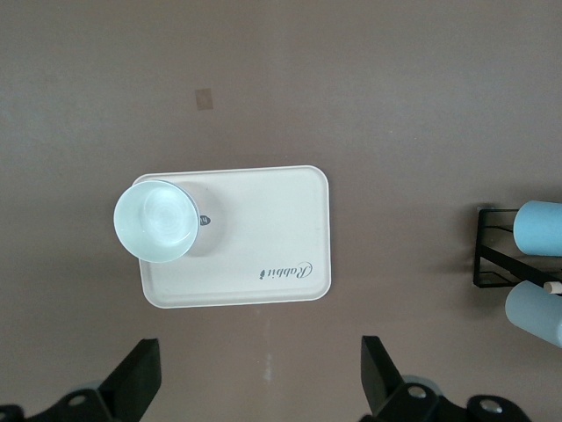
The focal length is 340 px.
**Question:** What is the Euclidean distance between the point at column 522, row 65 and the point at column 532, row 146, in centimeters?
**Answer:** 12.4

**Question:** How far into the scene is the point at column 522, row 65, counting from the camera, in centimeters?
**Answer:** 50.7

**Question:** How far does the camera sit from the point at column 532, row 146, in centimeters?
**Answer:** 53.0

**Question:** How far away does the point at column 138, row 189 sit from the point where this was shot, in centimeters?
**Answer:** 48.0

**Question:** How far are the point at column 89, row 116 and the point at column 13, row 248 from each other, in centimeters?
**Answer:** 25.0

